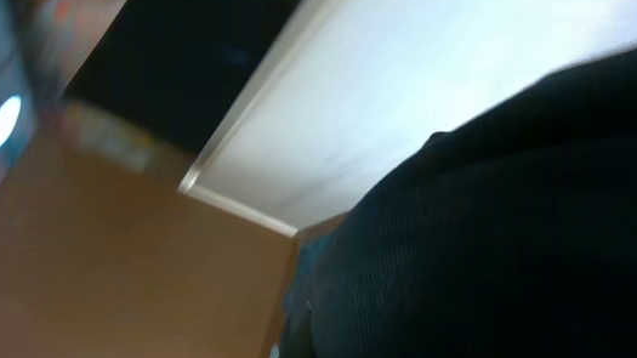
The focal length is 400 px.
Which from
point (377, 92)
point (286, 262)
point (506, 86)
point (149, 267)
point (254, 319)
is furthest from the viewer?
point (286, 262)

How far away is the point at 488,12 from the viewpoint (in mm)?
450

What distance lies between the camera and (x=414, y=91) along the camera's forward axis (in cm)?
60.4

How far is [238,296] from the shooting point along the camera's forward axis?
116.0 cm

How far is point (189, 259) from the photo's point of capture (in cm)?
112.6

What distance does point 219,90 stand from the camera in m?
1.049

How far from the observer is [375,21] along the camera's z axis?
20.03 inches

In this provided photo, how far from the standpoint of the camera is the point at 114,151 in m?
1.114

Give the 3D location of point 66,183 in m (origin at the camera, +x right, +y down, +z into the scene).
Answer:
(-0.652, 0.013, 1.040)

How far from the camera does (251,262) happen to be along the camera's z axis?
120.6cm

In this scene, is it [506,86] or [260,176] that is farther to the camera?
[260,176]

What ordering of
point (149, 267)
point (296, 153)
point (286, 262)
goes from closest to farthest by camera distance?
point (296, 153) → point (149, 267) → point (286, 262)

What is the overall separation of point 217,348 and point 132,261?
0.330 m

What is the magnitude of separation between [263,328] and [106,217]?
534 millimetres

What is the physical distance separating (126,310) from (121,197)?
29.7 centimetres

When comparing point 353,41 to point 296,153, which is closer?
point 353,41

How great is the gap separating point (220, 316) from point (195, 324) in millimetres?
68

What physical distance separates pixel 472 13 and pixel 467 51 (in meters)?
0.061

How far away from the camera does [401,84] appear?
598 mm

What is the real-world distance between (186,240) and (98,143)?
0.357 meters

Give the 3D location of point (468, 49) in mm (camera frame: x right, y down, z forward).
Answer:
(197, -170, 505)

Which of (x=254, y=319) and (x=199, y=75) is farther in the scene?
(x=254, y=319)

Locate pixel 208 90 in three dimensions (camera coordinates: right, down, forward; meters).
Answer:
(-0.290, -0.234, 1.053)
